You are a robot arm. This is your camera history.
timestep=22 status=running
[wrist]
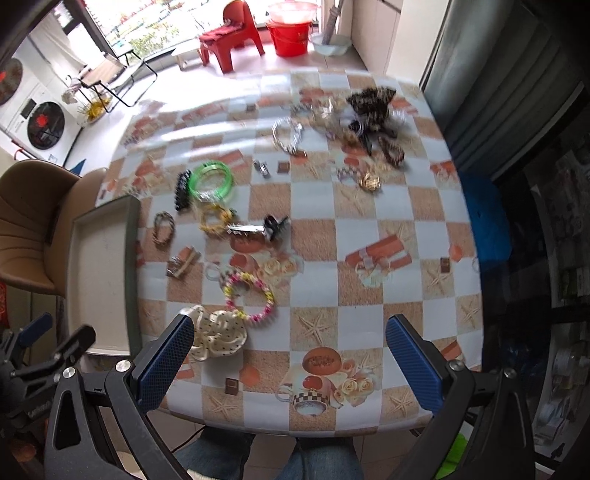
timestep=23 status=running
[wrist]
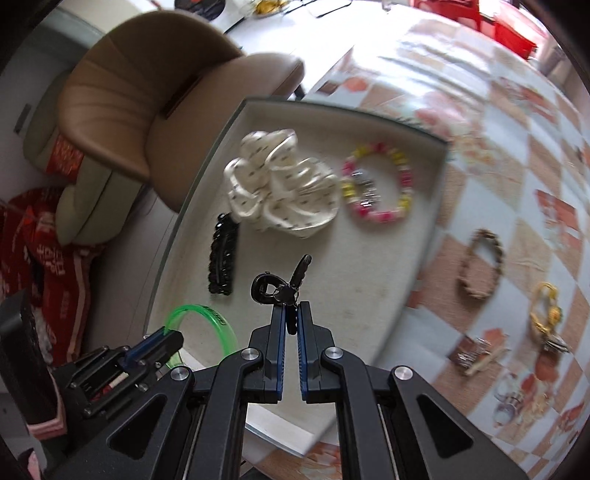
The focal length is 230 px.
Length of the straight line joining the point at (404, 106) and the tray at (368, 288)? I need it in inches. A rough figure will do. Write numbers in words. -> Seven inches.
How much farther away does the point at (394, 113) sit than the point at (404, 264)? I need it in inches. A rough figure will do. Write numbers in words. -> One inch.
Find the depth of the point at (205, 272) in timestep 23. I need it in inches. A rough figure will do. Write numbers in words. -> Eight inches.
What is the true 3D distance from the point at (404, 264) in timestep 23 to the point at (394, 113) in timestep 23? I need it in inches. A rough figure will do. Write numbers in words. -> Six inches.
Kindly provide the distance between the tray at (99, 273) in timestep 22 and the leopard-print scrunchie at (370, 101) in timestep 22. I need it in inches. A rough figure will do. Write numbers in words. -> Twenty-four inches.
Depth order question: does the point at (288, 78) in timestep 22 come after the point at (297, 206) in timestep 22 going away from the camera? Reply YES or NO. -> YES.
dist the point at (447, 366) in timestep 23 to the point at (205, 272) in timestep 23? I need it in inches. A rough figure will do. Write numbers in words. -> Ten inches.
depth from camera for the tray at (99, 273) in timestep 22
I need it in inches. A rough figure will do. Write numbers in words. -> Twelve inches.
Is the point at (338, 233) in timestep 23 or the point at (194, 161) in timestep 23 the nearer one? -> The point at (338, 233) in timestep 23.
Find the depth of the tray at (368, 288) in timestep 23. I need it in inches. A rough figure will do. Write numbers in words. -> Seven inches.
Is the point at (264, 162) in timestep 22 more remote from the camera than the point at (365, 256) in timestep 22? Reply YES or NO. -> YES.
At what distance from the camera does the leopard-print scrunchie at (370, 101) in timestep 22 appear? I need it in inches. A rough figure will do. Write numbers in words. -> Fourteen inches.
